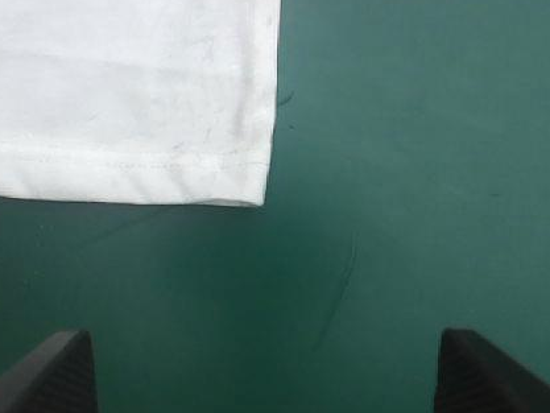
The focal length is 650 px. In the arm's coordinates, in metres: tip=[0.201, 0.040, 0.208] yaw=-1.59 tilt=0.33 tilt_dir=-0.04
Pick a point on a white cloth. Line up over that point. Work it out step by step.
White cloth: at (32, 58)
Going straight down, the gripper lands at: (254, 276)
Gap right in the picture ≈ -0.084 m
Gap up in the picture ≈ 0.080 m
Picture right, in the arm's axes = (cos(yaw), sin(yaw)) = (cos(-1.59), sin(-1.59)) = (-0.019, -1.000)
Picture up, in the arm's axes = (-sin(yaw), cos(yaw)) = (1.000, -0.019)
Move = gap right × picture right + gap up × picture up = -0.084 × (-0.019, -1.000) + 0.080 × (1.000, -0.019) = (0.082, 0.082) m
Goal = tip + move = (0.201, 0.040) + (0.082, 0.082) = (0.283, 0.122) m
Length of the move = √(0.082² + 0.082²) = 0.116 m
Already lined up (within 0.02 m)? 0.116 ≥ 0.02, so no
